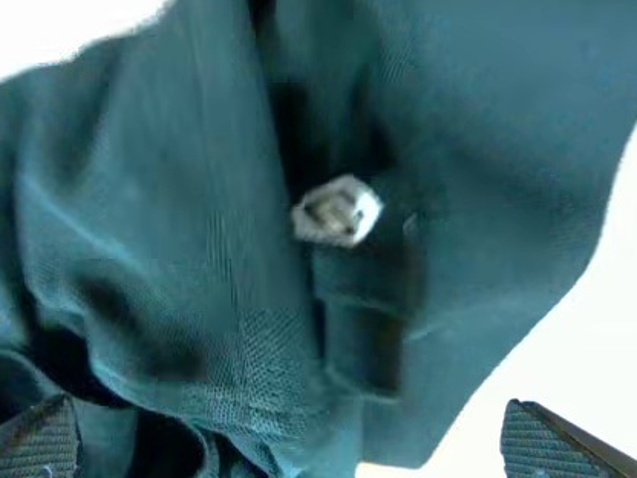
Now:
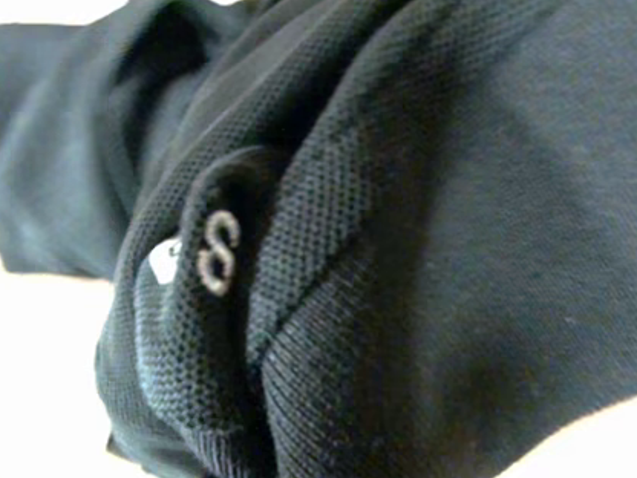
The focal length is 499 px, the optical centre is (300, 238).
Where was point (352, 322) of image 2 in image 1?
moved
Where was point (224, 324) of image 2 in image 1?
moved
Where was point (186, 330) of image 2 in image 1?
moved
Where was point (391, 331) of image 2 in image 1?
moved
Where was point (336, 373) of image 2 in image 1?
moved
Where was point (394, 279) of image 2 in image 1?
moved
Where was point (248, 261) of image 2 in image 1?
moved
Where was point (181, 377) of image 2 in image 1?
moved
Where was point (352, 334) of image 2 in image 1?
moved
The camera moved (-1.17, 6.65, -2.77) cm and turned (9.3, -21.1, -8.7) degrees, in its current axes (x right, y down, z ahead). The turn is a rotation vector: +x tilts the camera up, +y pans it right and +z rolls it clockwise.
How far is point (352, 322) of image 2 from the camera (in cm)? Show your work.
Match in image 1: it moved, so can't triangulate
Depth by eye: about 7.8 cm
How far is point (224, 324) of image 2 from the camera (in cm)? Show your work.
Match in image 1: it moved, so can't triangulate
Depth by eye: about 7.7 cm
